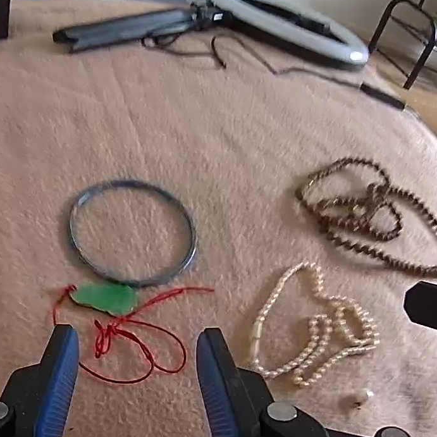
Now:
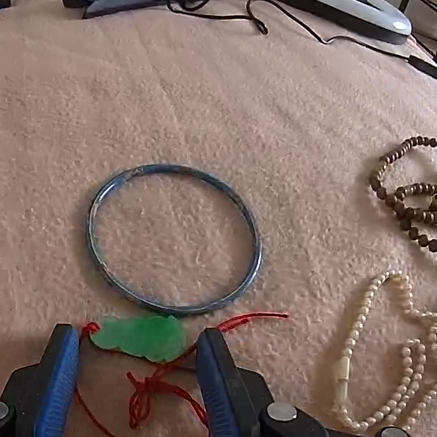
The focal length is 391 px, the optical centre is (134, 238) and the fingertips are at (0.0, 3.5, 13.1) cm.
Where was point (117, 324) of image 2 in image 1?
[88, 288]
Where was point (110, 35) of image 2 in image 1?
[91, 71]
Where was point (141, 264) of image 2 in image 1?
[106, 250]
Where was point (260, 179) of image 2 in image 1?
[201, 192]
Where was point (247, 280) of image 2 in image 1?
[184, 264]
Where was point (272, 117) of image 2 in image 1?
[218, 143]
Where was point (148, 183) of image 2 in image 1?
[115, 193]
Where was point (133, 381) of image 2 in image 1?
[98, 327]
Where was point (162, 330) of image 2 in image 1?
[121, 295]
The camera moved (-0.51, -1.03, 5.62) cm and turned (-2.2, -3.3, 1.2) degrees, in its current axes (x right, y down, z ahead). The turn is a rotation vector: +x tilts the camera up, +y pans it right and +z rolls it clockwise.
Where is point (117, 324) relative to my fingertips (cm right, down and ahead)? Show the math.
Match in image 1: (88, 288)
Lens distortion: small
With the camera's turn undone = (88, 288) rotated by (2.2, 3.3, -1.2) degrees = (112, 273)
Disparity in y = 273 − 324 = -51 px
Pixels from centre = 273 − 238 = 35 px
Depth = (focal length × move down − pixels from centre × move ahead) ÷ disparity = (391 × (-1.03) − 35 × 5.62) ÷ (-51) = (-402.73 − 196.7) ÷ (-51) = -599.43 ÷ (-51) = 11.8 cm
Right of the camera = (x − centre x) × depth ÷ focal length = (117 − 134) × 11.8 ÷ 391 = -0.5 cm
Down from the camera = (y − centre y) × depth ÷ focal length = (324 − 238) × 11.8 ÷ 391 = 2.6 cm
From the fingertips = (right, down, depth) − fingertips = (-0.5, 2.6, 11.8) − (0.0, 3.5, 13.1) = (-0.5, -0.9, -1.3) cm
Between the fingers? maybe
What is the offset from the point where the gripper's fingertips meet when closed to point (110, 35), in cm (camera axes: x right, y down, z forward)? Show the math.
Match in image 1: (91, 71)
Lens distortion: too large to triangulate
Depth by eye ≈ 24.0 cm
Right of the camera ≈ -1.7 cm
Down from the camera ≈ -13.8 cm
From the fingertips = (right, down, depth) − fingertips = (-1.7, -13.8, 24.0) − (0.0, 3.5, 13.1) = (-1.7, -17.3, 10.9) cm
Between the fingers? no
